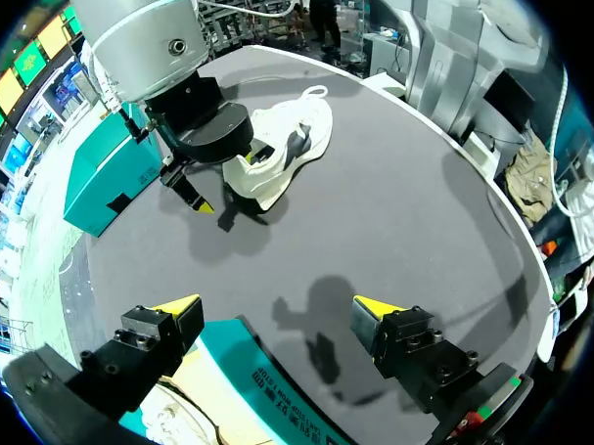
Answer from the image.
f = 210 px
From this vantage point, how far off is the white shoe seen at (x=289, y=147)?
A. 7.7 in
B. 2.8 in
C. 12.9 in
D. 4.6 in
C

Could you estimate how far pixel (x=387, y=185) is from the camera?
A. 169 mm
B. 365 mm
B

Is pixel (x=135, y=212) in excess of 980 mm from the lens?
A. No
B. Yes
A

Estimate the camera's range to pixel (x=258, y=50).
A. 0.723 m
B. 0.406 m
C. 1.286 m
A

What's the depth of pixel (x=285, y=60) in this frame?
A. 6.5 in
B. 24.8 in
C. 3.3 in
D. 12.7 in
B

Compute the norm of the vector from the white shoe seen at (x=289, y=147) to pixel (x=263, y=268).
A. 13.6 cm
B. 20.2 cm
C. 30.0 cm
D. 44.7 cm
B

